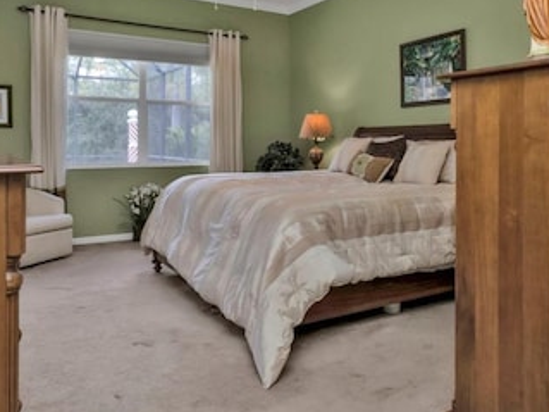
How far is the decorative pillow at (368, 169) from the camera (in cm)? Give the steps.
Edge pixels: (350, 163), (389, 172)
Physical size ≈ 32.7 cm
Size in the image = √((389 − 350)² + (172 − 163)²) = 40 px
Focal length ≈ 500 px
Depth = focal length × physical size / size in the image = 500 × 32.7 / 40 = 408.8 cm
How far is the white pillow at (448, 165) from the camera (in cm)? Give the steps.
Edge pixels: (454, 141), (443, 183)
Physical size ≈ 32.8 cm
Size in the image = √((454 − 443)² + (183 − 141)²) = 43 px
Depth = focal length × physical size / size in the image = 500 × 32.8 / 43 = 381.4 cm
